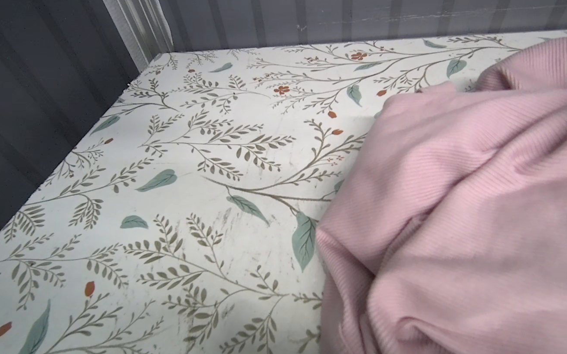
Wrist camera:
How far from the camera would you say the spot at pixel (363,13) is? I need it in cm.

37.5 cm

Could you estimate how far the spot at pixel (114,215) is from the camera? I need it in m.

0.219 m

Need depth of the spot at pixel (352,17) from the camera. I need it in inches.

15.0 in

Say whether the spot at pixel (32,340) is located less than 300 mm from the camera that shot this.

Yes

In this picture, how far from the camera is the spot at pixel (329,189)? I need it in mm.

204 mm

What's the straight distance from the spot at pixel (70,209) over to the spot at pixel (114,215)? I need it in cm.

4.2 cm

